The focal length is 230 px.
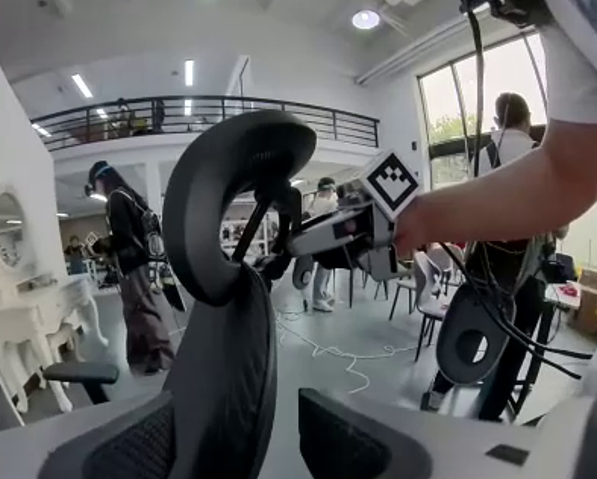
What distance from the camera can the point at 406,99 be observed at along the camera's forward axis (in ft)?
16.624

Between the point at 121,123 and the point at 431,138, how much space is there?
6.622 m

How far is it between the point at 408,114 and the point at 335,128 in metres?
1.737

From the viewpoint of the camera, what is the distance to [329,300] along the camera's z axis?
287.0cm

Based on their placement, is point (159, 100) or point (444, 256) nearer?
point (444, 256)

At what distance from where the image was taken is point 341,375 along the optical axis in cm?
146.3

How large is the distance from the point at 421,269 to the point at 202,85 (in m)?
7.186

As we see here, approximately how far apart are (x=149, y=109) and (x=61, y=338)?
15.265 feet

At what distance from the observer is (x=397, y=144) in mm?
5626

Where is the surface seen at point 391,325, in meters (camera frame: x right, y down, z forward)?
(0.993, 0.847, 2.260)

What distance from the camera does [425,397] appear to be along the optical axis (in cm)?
115.9

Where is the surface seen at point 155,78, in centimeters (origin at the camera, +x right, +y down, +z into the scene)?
(-342.6, -446.3, 474.0)

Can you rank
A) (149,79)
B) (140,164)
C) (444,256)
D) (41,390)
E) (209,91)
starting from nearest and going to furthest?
(41,390)
(444,256)
(140,164)
(149,79)
(209,91)

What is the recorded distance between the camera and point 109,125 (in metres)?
3.459

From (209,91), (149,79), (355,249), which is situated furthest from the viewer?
(209,91)

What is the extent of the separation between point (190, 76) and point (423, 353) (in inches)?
295.13

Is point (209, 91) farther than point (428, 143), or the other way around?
point (209, 91)

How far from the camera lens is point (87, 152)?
301.0 cm

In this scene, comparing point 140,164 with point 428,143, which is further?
point 428,143

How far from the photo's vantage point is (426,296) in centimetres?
165.8

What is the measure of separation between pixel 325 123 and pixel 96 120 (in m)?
5.049

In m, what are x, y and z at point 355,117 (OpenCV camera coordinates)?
(1.534, -3.131, 5.802)

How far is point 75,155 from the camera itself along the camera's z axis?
2.906 m
